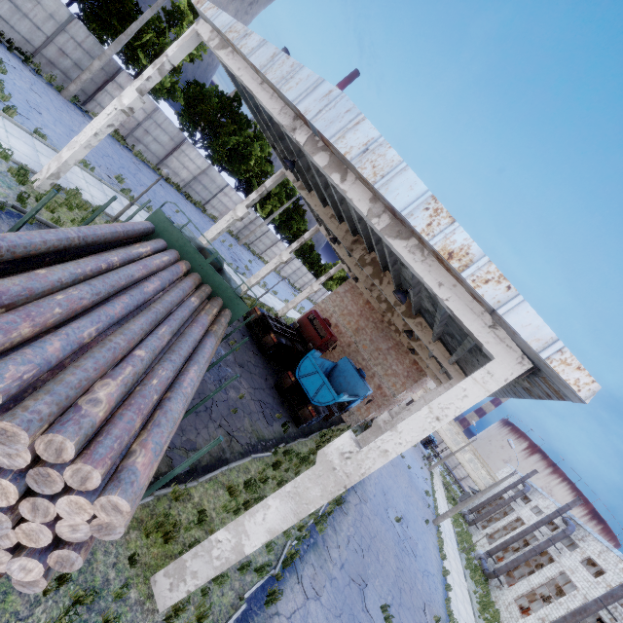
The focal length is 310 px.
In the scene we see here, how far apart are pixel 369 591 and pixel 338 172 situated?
595 inches

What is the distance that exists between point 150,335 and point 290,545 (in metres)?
9.03

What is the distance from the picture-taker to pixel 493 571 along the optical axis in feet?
101

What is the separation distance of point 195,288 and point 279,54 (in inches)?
246

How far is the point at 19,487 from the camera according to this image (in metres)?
2.78

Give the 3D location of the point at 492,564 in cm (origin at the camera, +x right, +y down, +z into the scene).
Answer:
(1989, 2783, 3431)

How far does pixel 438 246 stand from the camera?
5.39 m

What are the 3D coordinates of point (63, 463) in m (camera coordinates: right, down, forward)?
(-2.32, 1.43, 2.91)

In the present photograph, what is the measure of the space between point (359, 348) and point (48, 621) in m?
23.6

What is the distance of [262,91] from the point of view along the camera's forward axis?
8.29 meters

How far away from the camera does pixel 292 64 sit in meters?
7.61

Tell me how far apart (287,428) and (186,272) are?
10325 millimetres

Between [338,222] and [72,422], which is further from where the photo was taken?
[338,222]

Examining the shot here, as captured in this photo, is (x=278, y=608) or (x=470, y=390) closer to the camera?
(x=470, y=390)

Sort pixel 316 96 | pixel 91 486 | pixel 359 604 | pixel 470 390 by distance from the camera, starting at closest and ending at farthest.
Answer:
1. pixel 91 486
2. pixel 470 390
3. pixel 316 96
4. pixel 359 604

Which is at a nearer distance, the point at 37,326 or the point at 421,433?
the point at 37,326

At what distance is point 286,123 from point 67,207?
9.29 metres

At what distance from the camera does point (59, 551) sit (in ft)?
9.99

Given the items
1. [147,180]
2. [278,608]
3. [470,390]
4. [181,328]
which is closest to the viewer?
[470,390]

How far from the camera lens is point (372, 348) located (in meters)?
26.3

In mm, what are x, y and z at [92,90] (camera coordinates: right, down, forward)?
(-14020, -14208, 19984)

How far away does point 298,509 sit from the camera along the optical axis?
5.46 metres

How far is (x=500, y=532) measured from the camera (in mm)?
40500
